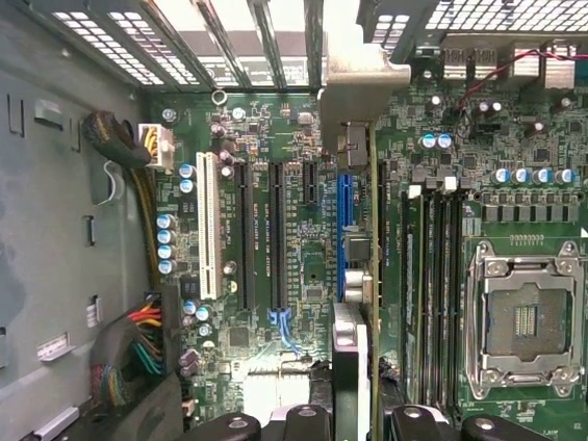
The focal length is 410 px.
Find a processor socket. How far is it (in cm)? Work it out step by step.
Pixel: (523, 302)
Opposite edges: (524, 256), (524, 385)
Span in the image = 385 - 256 = 129 px
Physical span: about 8.3 cm
Distance from the camera = focal length * physical span / span in the image = 410 * 8.3 / 129 = 26.4 cm
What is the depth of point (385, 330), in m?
0.260
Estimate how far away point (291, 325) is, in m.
0.258
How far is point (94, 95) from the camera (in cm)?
19.5
